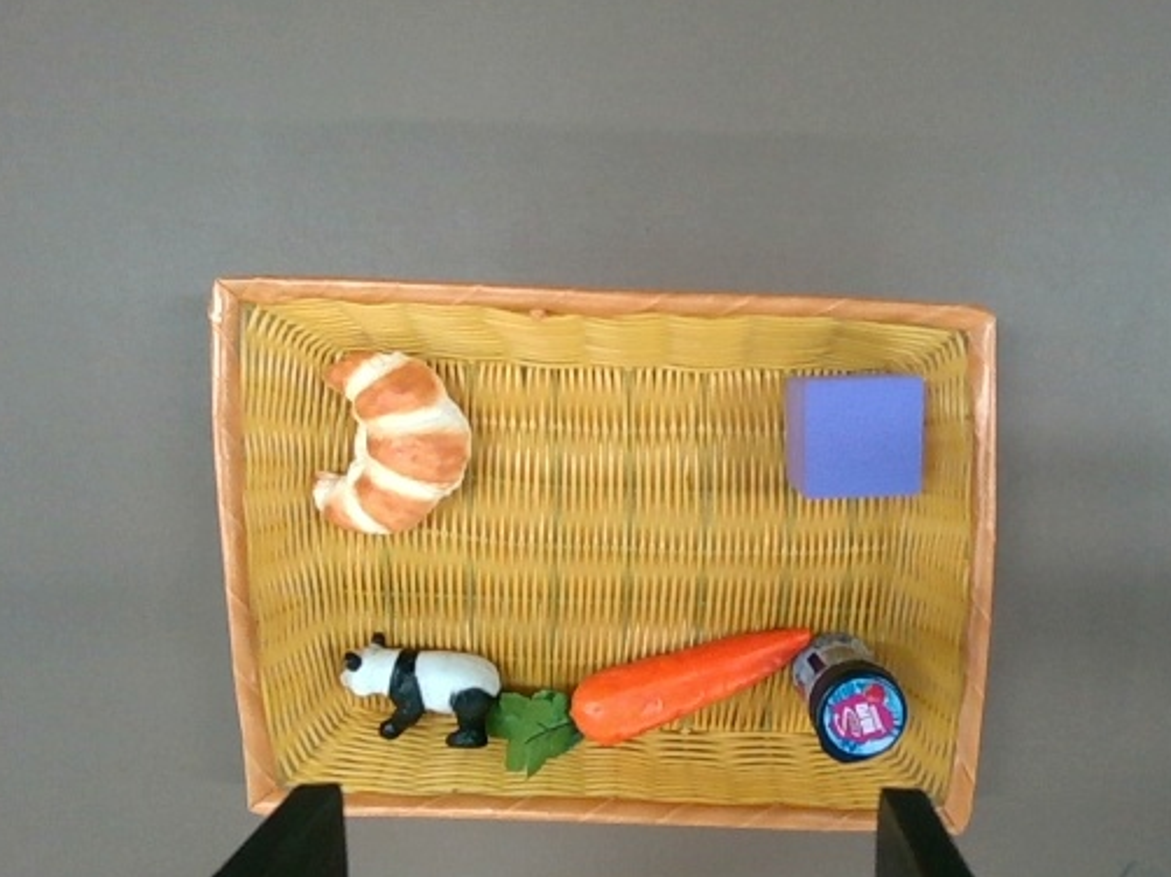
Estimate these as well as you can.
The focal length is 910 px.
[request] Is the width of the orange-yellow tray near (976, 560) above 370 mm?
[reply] No
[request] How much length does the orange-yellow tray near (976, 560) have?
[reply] Roughly 399 mm
